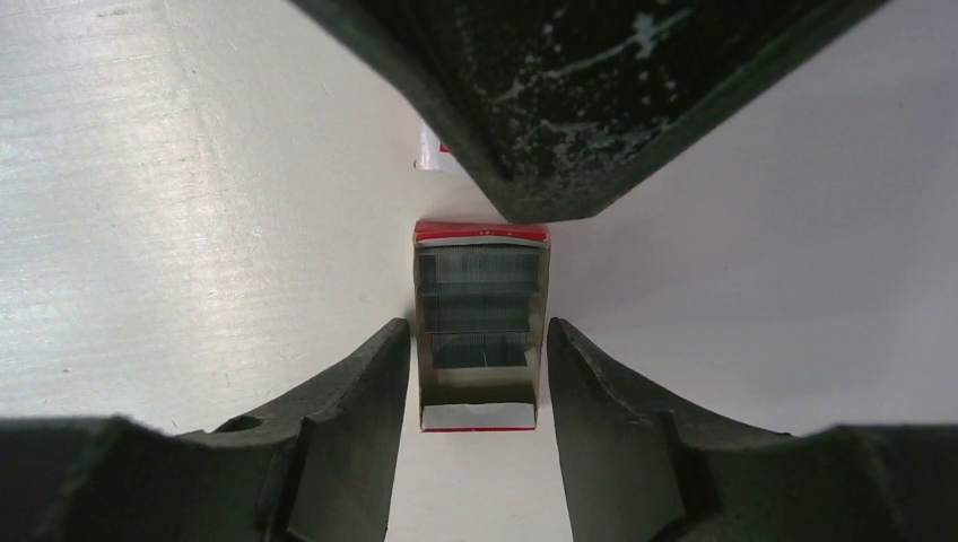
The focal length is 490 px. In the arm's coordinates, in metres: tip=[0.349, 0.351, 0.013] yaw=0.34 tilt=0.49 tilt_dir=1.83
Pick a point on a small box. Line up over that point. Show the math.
Small box: pixel (480, 264)
Spot straight below the gripper: (477, 327)
Offset right in the image ~ 0.001 m
Offset up in the image ~ 0.023 m
Image right, in the arm's axes = (cos(yaw), sin(yaw)) = (cos(0.34), sin(0.34)) = (0.943, 0.333)
Image up, in the arm's axes = (-sin(yaw), cos(yaw)) = (-0.333, 0.943)
Move = offset right * image right + offset up * image up = 0.001 * (0.943, 0.333) + 0.023 * (-0.333, 0.943) = (-0.007, 0.022) m
New position = tip + move = (0.349, 0.351) + (-0.007, 0.022) = (0.342, 0.373) m
Length of the move = sqrt((-0.007)**2 + 0.022**2) = 0.023 m
Already lined up (within 0.02 m)? 0.023 >= 0.02, so no
